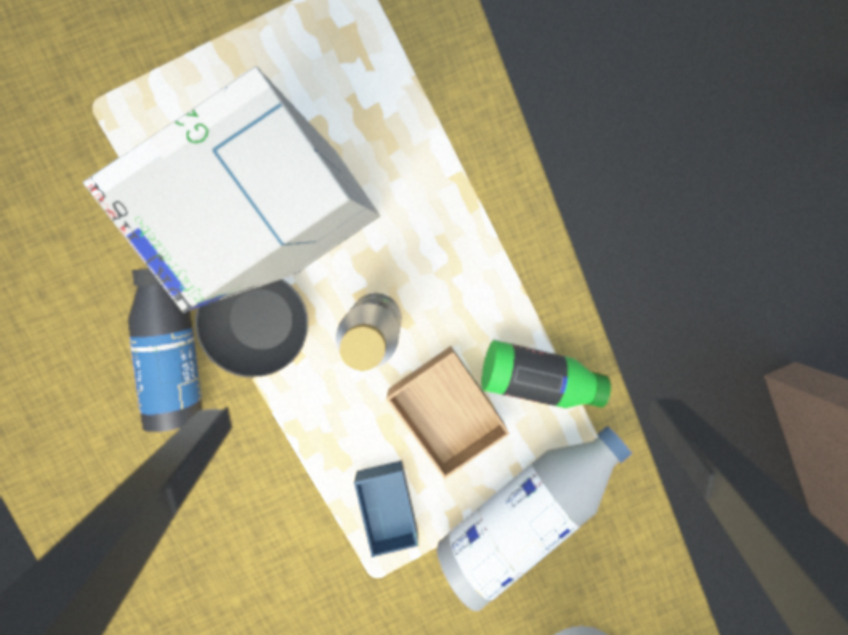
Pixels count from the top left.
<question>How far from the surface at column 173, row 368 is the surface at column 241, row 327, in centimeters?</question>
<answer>~5.8 centimetres.</answer>
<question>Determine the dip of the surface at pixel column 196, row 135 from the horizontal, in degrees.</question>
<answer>~0 degrees.</answer>
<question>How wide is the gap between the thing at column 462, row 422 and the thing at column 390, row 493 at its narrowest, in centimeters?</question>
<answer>~2.7 centimetres.</answer>
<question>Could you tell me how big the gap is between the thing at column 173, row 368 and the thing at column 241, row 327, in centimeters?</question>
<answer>~0.7 centimetres.</answer>
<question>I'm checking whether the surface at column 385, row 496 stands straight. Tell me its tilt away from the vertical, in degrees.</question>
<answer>~90 degrees.</answer>
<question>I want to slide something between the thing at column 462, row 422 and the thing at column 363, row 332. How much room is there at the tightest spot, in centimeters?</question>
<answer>~3.6 centimetres.</answer>
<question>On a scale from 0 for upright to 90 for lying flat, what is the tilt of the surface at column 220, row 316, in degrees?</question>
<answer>~50 degrees.</answer>
